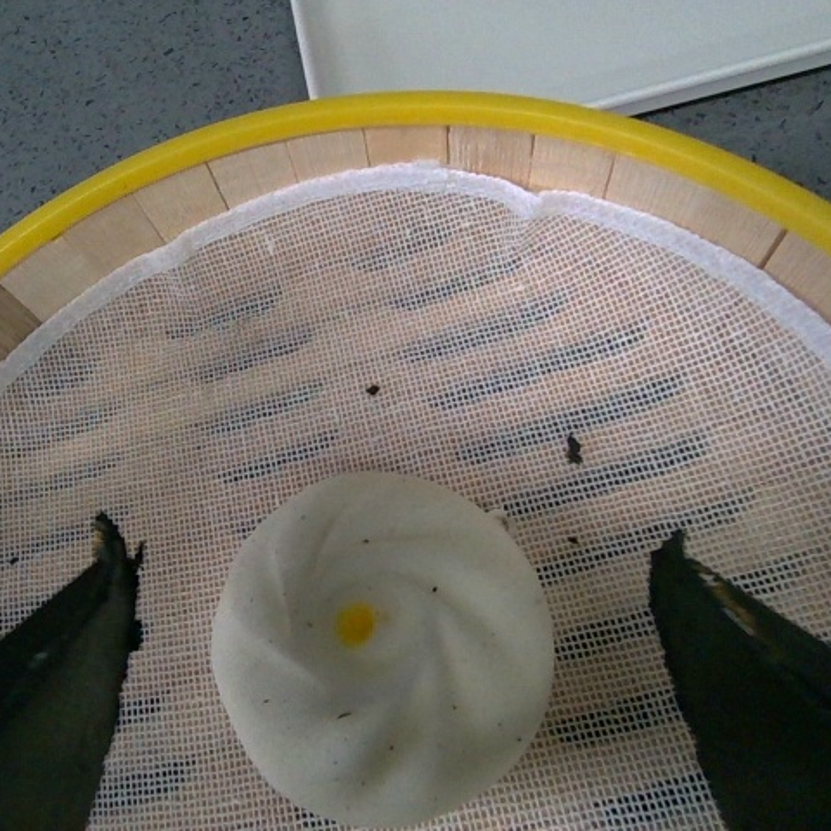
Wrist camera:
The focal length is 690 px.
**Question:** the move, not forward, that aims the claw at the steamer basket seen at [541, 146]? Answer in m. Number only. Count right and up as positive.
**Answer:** [0.034, 0.050]

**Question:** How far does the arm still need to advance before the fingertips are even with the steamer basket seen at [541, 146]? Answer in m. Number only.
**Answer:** 0.066

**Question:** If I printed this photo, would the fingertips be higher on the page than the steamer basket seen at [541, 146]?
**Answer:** no

